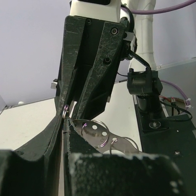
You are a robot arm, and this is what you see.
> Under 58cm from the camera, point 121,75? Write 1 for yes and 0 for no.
0
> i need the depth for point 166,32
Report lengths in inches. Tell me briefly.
Relative to the camera, point 166,32 sits at a depth of 29.6in.
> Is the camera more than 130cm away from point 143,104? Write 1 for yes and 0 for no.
0
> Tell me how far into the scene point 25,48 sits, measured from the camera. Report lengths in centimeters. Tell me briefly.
Point 25,48 sits 82.1cm from the camera.
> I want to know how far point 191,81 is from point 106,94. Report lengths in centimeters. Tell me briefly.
Measured in 3D, the distance from point 191,81 to point 106,94 is 55.6cm.
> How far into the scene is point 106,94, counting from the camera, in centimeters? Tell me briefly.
The z-distance from the camera to point 106,94 is 21.5cm.
